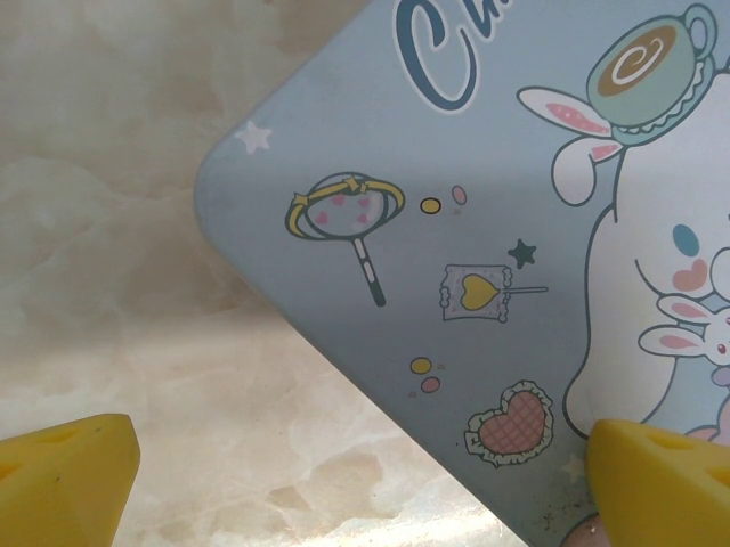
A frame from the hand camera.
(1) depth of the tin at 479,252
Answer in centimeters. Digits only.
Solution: 9.0
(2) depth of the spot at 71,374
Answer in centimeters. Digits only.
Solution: 14.2
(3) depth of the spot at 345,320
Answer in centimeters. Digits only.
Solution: 8.7
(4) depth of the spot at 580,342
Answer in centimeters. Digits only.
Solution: 9.3
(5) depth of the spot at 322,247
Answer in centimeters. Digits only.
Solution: 8.7
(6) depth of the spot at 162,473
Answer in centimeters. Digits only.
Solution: 14.6
